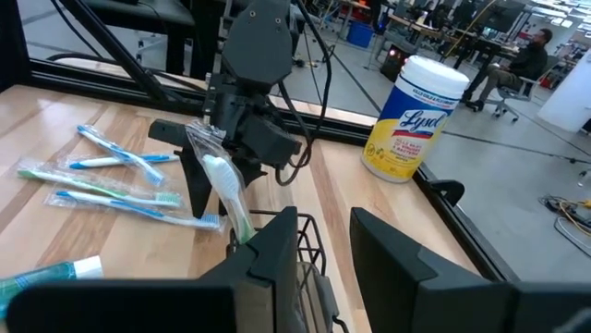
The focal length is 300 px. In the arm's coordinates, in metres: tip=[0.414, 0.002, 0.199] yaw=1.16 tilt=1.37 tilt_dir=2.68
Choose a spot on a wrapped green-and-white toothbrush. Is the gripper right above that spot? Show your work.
Wrapped green-and-white toothbrush: pixel (226, 189)
Where the gripper would land: below the image
Error right in the image ≈ -0.042 m
Error up in the image ≈ 0.066 m
Image right, in the arm's axes = (cos(yaw), sin(yaw)) = (cos(1.16), sin(1.16)) = (0.399, 0.917)
Image up, in the arm's axes = (-sin(yaw), cos(yaw)) = (-0.917, 0.399)
Move = error right × image right + error up × image up = -0.042 × (0.399, 0.917) + 0.066 × (-0.917, 0.399) = (-0.077, -0.012) m
Goal = tip + move = (0.414, 0.002) + (-0.077, -0.012) = (0.337, -0.010) m
Length of the move = √((-0.077)² + (-0.012)²) = 0.078 m
Lined up (within 0.02 m)? 0.078 ≥ 0.02, so no
